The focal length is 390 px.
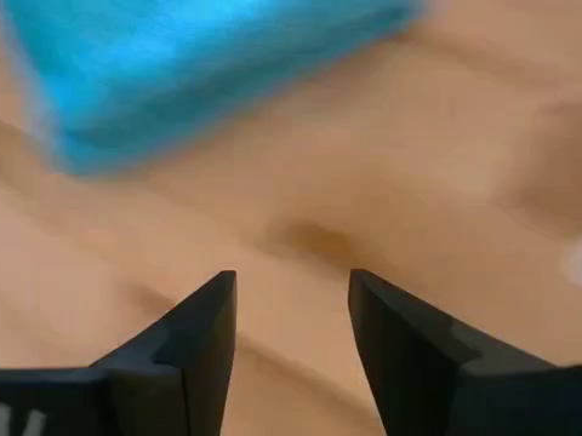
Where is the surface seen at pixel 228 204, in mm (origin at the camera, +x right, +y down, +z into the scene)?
(-25, -6, 157)

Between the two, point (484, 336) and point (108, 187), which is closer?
point (484, 336)

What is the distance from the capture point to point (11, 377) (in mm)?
33

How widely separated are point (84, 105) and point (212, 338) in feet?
0.468

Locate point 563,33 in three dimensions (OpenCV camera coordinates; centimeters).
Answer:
(8.3, -5.6, 12.6)

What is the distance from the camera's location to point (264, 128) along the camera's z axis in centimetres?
15.0

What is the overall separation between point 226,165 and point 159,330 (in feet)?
0.318

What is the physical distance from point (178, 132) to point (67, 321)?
111mm

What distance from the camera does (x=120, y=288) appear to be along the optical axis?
0.175 m

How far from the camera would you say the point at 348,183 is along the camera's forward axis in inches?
5.73

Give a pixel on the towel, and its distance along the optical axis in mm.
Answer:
(193,73), 154 mm

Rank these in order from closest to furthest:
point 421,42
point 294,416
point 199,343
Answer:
point 199,343 → point 421,42 → point 294,416

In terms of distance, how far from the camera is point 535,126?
130mm

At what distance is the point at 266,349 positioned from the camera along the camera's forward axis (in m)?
0.161

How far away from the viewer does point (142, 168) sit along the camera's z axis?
0.164m

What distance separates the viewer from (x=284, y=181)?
151 mm

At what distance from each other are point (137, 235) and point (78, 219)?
0.109ft

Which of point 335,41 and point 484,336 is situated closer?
point 484,336
